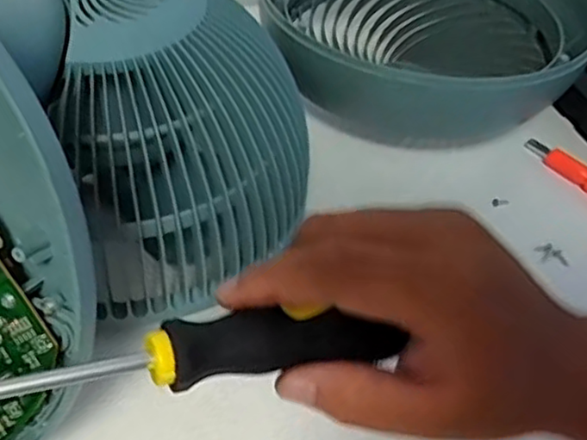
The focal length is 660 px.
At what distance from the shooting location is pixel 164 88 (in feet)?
1.222

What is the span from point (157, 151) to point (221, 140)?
0.141ft

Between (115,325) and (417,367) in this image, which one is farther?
(115,325)

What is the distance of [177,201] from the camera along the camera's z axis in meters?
0.399

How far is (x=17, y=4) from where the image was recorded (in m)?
0.338

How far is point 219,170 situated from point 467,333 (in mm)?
245

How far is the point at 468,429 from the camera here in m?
0.214

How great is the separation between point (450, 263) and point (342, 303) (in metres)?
0.033

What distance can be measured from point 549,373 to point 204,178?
0.813 feet

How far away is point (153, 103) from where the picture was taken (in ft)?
1.224

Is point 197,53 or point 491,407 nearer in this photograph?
point 491,407

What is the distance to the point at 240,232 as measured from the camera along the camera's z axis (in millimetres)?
444

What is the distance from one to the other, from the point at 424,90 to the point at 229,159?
0.148 meters

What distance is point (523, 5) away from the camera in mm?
596

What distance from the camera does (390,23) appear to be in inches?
24.66

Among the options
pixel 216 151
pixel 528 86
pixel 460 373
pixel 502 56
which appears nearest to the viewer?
pixel 460 373

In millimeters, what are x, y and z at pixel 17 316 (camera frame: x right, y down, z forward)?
(-104, 36, 237)

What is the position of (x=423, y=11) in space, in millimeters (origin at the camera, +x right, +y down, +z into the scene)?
(120, -194, 645)

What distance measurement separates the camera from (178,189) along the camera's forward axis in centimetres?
39.7

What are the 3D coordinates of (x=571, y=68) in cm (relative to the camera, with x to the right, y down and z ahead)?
(18.2, -9.9, 46.2)

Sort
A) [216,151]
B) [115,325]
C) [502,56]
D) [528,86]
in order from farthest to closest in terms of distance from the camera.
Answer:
1. [502,56]
2. [528,86]
3. [216,151]
4. [115,325]

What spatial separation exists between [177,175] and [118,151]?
37 mm

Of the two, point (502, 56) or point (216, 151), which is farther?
point (502, 56)
